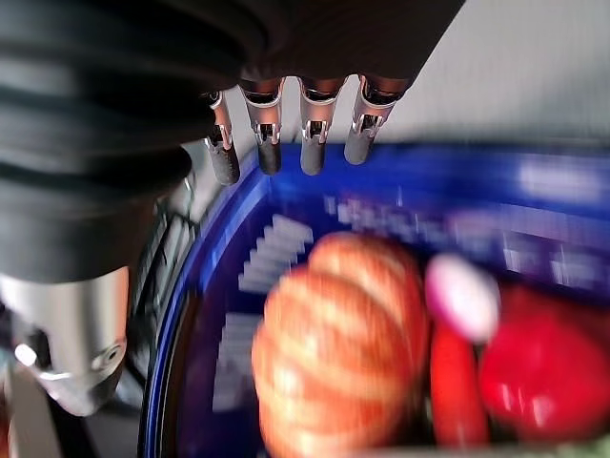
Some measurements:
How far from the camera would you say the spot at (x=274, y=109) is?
Roughly 14.1 centimetres

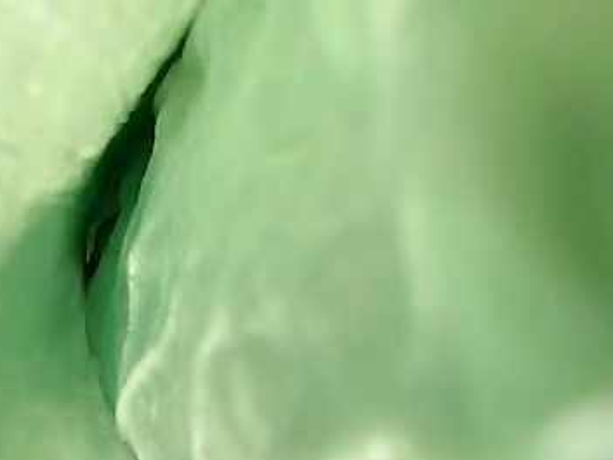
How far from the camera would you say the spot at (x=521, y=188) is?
Roughly 3.9 centimetres

